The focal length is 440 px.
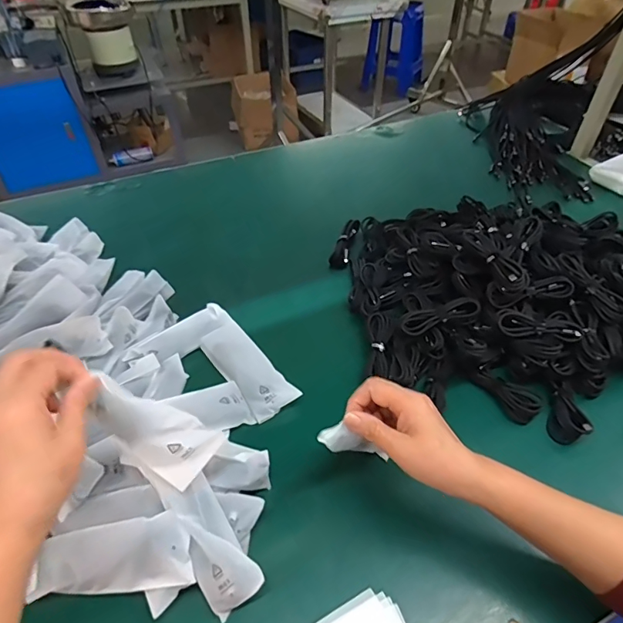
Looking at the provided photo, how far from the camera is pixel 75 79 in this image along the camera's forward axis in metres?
1.950

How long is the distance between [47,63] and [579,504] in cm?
236.9

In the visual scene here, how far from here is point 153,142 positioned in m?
2.363

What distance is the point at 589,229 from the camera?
0.738 m

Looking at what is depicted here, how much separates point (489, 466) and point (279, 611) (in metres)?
0.237

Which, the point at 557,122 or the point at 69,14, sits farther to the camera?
the point at 69,14

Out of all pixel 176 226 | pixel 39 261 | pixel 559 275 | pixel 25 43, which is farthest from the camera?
pixel 25 43

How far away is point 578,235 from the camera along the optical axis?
2.197 feet

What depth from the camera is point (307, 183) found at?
1.025 meters

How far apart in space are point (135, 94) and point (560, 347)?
89.14 inches

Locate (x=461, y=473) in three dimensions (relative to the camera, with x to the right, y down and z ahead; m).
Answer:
(0.125, 0.135, 0.369)

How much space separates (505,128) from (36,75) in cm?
193.7

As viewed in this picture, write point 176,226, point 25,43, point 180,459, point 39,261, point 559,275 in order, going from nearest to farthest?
point 180,459
point 559,275
point 39,261
point 176,226
point 25,43

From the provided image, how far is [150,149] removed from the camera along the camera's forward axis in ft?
7.490

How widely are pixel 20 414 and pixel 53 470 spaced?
43 mm

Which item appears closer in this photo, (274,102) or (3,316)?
(3,316)

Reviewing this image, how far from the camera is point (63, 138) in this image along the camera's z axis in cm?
211.6

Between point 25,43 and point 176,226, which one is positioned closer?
point 176,226

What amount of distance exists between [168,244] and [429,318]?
590 millimetres

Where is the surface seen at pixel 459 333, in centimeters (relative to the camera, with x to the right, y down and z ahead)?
(19.6, 2.9, 58.5)

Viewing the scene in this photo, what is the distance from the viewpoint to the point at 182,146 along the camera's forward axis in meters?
2.358

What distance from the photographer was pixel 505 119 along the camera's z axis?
1.083 metres

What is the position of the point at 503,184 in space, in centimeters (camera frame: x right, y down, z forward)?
(41.1, -27.2, 95.1)
